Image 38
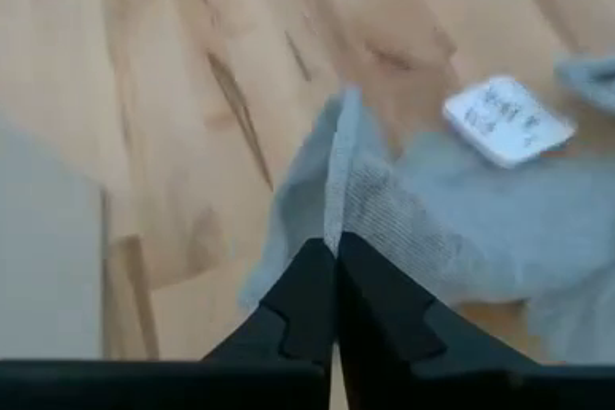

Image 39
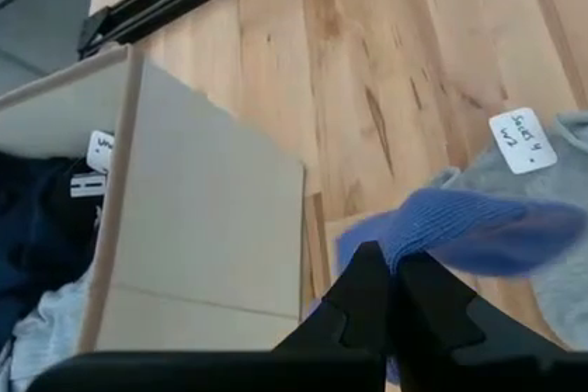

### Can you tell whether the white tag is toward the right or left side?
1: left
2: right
2

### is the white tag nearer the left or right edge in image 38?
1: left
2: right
2

